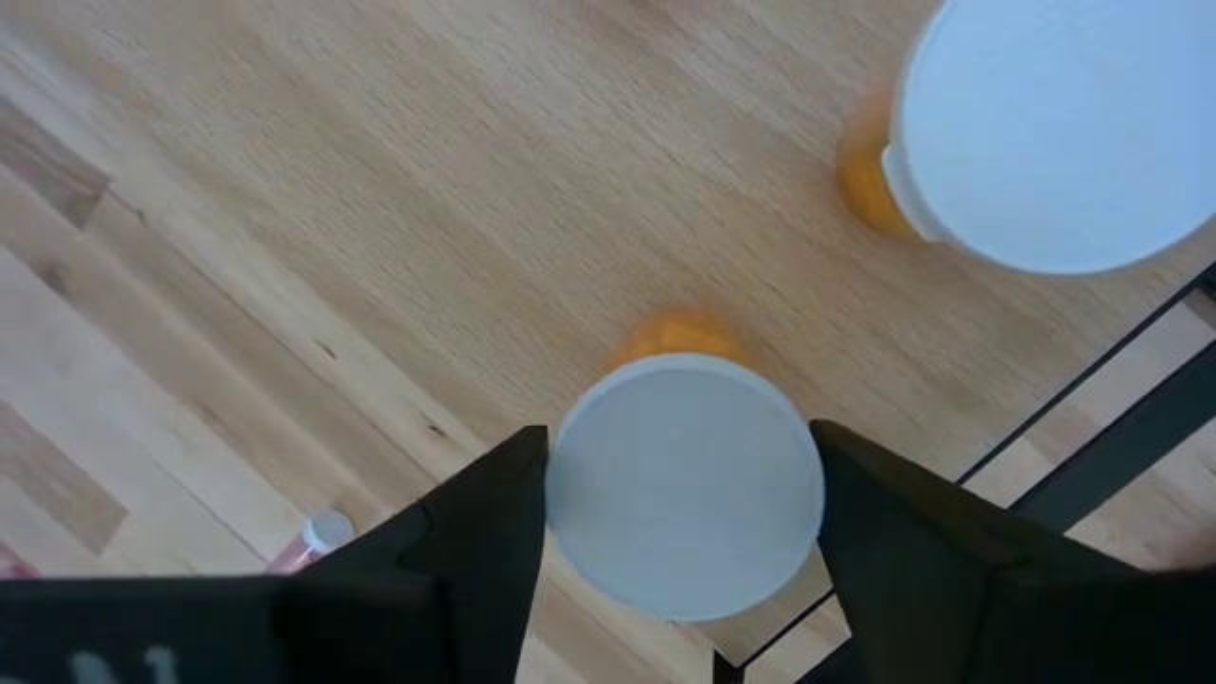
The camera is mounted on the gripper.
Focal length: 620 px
- To grasp the white cap at (686, 472), what opening width is needed, in metres? Digits only.
= 0.042
- Which sits further from the lens, the pink bottle at (318, 531) or the white cap at (686, 472)?
= pink bottle
